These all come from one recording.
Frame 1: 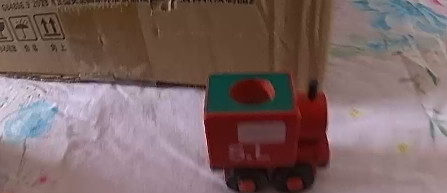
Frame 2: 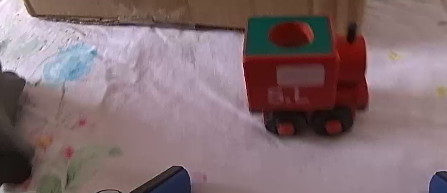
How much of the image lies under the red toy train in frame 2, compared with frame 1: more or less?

more

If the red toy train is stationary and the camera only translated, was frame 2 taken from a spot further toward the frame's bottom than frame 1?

yes

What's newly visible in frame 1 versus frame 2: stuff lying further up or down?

up

